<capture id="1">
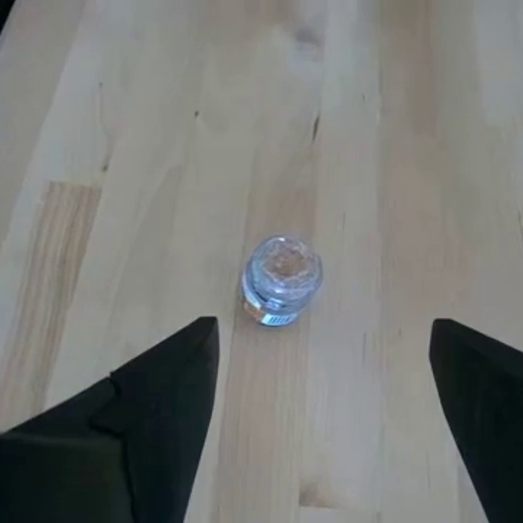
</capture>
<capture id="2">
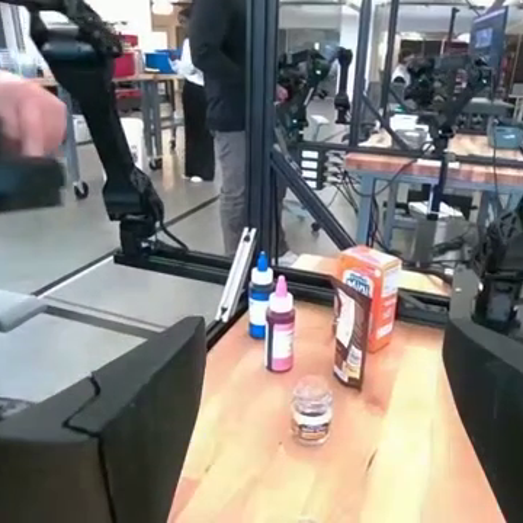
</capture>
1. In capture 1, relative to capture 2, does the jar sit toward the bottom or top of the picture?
top
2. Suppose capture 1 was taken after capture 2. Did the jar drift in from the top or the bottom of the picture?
the bottom
